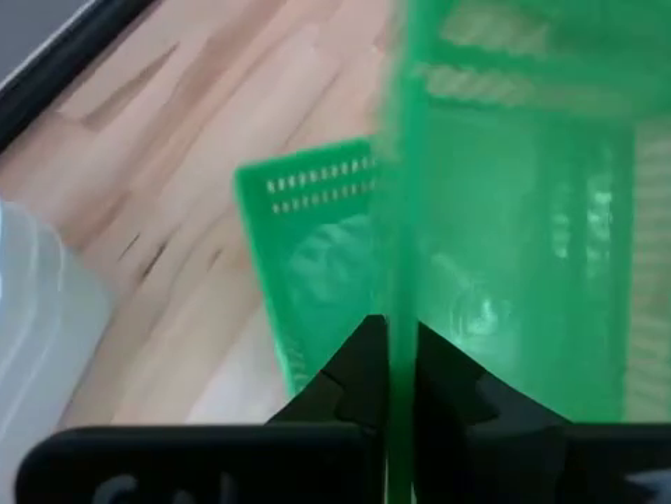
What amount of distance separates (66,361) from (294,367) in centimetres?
13.8

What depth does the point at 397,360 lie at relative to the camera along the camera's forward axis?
8.2cm

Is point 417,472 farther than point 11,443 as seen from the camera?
No

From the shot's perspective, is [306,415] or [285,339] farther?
[285,339]

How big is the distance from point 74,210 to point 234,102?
0.148 meters

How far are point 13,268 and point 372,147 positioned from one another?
0.670ft

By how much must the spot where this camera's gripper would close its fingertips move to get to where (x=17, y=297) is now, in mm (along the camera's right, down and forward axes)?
(-158, 1, 100)

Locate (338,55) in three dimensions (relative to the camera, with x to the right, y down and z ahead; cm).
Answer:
(0.3, -17.3, 39.9)

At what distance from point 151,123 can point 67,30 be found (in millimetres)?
112

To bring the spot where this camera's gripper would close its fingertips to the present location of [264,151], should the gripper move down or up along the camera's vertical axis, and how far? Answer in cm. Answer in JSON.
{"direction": "up", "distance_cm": 9.9}

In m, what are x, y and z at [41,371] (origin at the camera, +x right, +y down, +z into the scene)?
(-0.160, 0.065, 0.247)

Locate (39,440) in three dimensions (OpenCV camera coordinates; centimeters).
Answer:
(-17.5, 11.1, 26.7)

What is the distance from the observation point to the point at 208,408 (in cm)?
29.1

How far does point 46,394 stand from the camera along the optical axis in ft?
0.848

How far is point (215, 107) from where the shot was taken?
37.5 centimetres

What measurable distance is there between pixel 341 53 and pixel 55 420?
35.2cm

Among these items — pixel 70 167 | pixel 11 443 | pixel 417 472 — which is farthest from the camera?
pixel 70 167

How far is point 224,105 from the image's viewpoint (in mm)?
376

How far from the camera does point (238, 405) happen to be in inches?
11.51

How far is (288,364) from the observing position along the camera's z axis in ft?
0.785

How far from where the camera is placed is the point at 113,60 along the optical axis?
0.387 metres

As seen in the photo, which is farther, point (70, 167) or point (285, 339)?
point (70, 167)

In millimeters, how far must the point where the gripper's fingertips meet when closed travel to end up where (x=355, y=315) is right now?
195

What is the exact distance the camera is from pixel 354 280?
12.17 inches

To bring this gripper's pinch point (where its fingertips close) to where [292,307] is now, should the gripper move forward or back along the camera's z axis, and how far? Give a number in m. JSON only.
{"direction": "forward", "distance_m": 0.184}

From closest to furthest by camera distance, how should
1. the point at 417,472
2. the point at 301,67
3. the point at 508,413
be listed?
1. the point at 508,413
2. the point at 417,472
3. the point at 301,67

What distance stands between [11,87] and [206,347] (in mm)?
259
